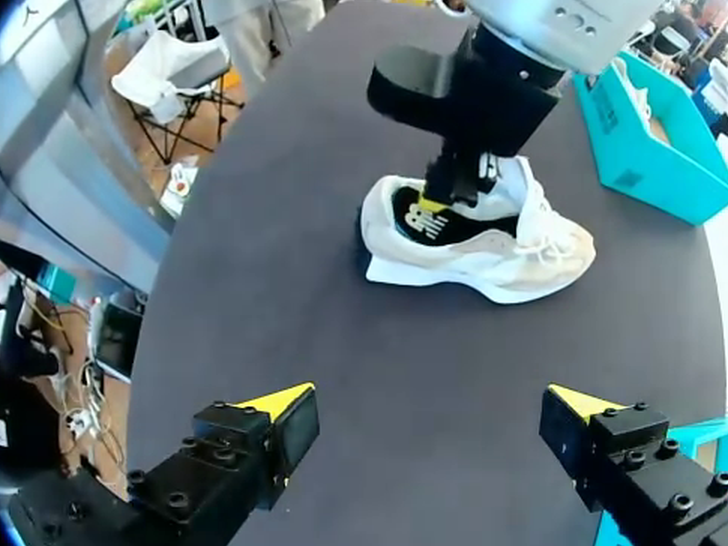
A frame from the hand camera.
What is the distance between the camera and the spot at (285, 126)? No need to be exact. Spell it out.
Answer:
Eighteen inches.
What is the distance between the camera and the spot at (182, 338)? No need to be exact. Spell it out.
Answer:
Fourteen inches.
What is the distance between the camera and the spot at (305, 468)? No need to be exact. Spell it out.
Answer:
Twelve inches.
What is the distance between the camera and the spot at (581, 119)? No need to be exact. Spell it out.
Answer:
Nineteen inches.
